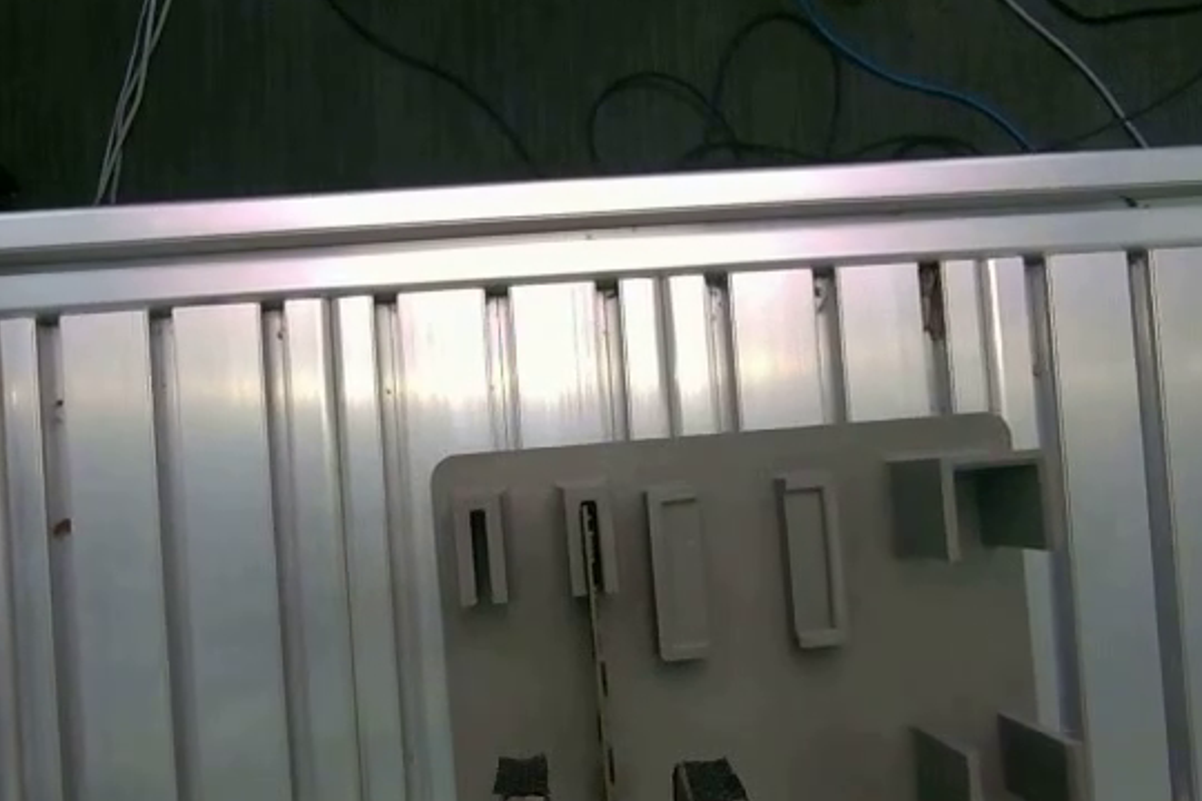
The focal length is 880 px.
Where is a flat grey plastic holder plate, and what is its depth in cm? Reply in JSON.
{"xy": [873, 681], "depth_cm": 30.8}
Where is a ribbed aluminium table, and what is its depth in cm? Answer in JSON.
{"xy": [230, 581], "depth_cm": 30.9}
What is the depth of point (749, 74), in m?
1.18
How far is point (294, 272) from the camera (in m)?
0.31
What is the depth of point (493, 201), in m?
0.32
